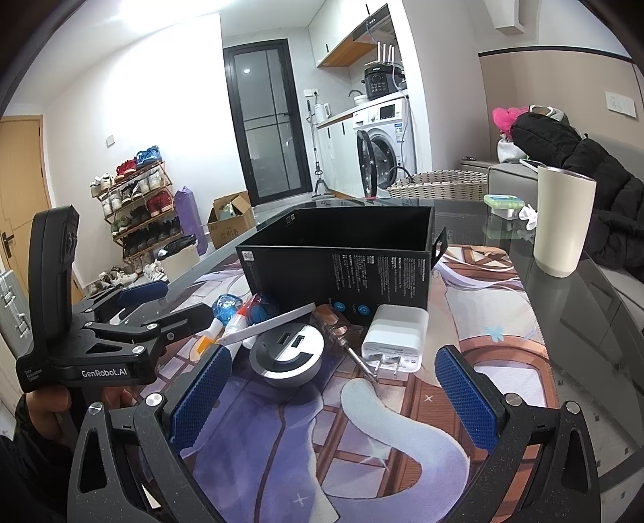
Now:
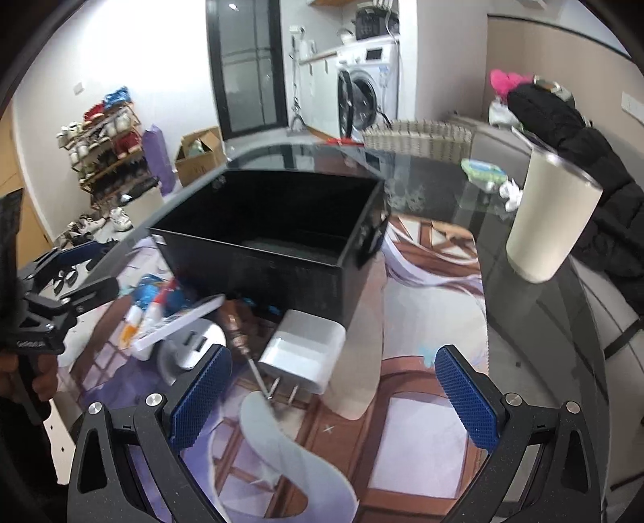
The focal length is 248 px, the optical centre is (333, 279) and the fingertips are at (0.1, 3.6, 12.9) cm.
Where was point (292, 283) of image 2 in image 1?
[386, 276]
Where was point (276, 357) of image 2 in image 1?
[379, 336]
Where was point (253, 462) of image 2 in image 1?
[361, 442]
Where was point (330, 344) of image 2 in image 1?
[422, 323]
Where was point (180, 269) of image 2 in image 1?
[265, 284]
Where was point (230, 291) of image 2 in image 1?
[319, 299]
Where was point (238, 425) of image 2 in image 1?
[340, 410]
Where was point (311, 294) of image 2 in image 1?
[402, 284]
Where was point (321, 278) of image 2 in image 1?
[413, 265]
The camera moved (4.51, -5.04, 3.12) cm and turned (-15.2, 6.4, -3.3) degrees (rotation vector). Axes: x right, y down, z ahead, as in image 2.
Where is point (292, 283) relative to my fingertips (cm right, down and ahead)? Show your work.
In image 1: (386, 276)
Lens distortion: small
With the camera's turn undone = (386, 276) rotated by (15.2, -6.4, 3.3) degrees = (361, 211)
Disparity in y = 211 - 283 = -72 px
Pixels from centre = 211 - 279 = -68 px
Depth = (focal length * move down - pixels from centre * move ahead) / disparity = (248 * (-5.04) - (-68) * 3.12) / (-72) = (-1249.92 - (-212.16)) / (-72) = -1037.76 / (-72) = 14.4 cm
Right of the camera = (x - centre x) * depth / focal length = (292 - 333) * 14.4 / 248 = -2.4 cm
Down from the camera = (y - centre y) * depth / focal length = (283 - 279) * 14.4 / 248 = 0.2 cm
Offset = (right, down, depth) - fingertips = (-2.4, 0.2, 14.4) - (0.1, 3.6, 12.9) = (-2.5, -3.4, 1.5) cm
Between the fingers? no
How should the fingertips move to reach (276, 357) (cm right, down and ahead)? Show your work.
In image 1: (379, 336)
Lens distortion: small
With the camera's turn undone = (379, 336) rotated by (15.2, -6.4, 3.3) degrees = (349, 271)
Disparity in y = 271 - 357 = -86 px
Pixels from centre = 271 - 279 = -8 px
Depth = (focal length * move down - pixels from centre * move ahead) / disparity = (248 * (-5.04) - (-8) * 3.12) / (-86) = (-1249.92 - (-24.96)) / (-86) = -1224.96 / (-86) = 14.2 cm
Right of the camera ≈ -3.5 cm
Down from the camera ≈ 4.7 cm
Offset = (right, down, depth) - fingertips = (-3.5, 4.7, 14.2) - (0.1, 3.6, 12.9) = (-3.6, 1.1, 1.3) cm
Between the fingers? maybe
